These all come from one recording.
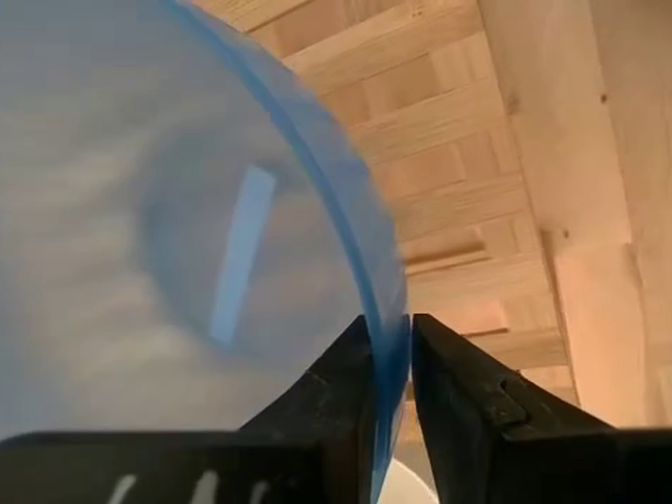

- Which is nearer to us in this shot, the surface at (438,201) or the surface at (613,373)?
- The surface at (438,201).
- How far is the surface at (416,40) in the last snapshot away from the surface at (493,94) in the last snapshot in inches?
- 1.1 inches.
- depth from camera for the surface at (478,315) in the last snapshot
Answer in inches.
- 5.9 inches.
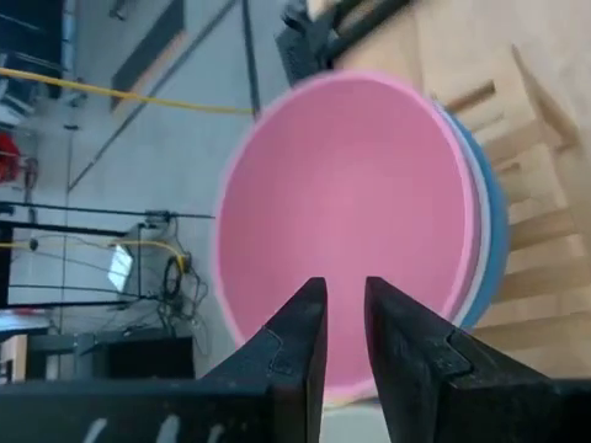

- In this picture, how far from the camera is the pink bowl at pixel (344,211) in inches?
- 9.4 inches.
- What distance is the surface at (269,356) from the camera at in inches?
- 2.5 inches.
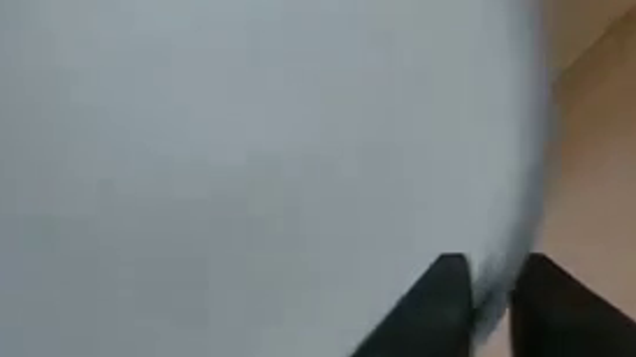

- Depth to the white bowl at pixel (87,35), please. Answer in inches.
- 6.8 inches.
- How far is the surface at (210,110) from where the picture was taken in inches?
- 6.7 inches.
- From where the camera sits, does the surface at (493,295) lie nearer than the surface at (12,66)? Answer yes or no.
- Yes.
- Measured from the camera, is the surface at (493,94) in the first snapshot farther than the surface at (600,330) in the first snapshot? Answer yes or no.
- No.
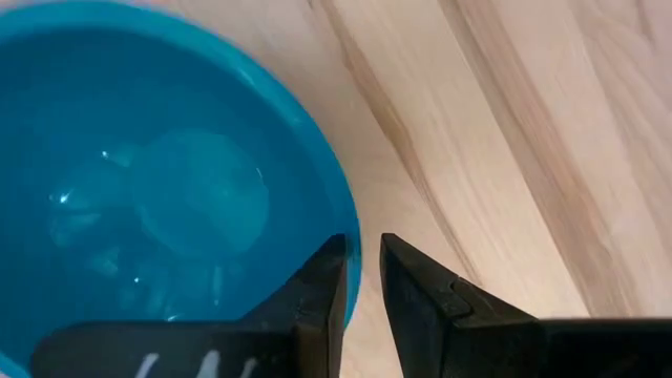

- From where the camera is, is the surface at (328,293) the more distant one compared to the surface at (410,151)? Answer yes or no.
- No.
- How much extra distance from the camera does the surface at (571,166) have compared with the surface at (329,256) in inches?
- 3.1 inches.
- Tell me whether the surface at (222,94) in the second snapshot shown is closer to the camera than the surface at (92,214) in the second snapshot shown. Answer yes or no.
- Yes.
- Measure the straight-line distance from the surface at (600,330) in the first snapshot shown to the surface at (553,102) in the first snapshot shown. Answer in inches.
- 6.1 inches.
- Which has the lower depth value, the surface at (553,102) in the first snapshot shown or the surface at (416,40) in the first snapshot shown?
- The surface at (416,40) in the first snapshot shown.
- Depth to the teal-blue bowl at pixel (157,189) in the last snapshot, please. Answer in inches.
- 6.6 inches.
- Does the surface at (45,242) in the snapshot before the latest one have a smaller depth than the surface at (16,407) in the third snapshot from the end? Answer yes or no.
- No.
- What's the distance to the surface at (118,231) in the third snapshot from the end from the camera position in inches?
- 120.6 inches.
